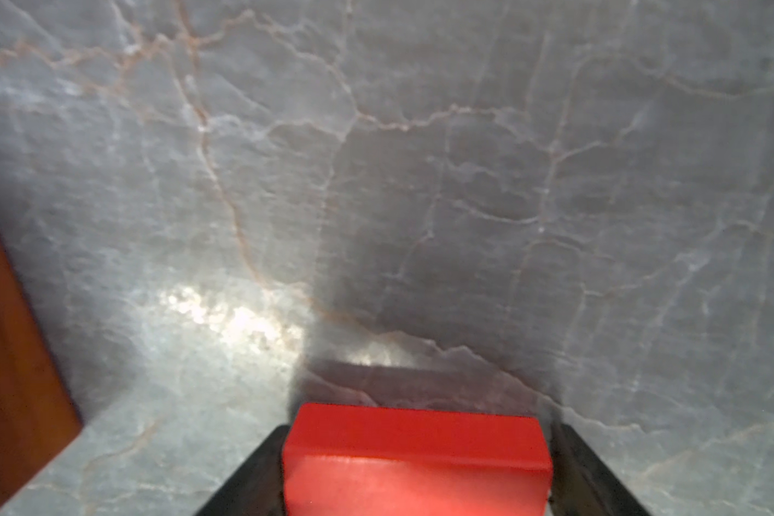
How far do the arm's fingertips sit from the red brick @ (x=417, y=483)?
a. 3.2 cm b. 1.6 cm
b.
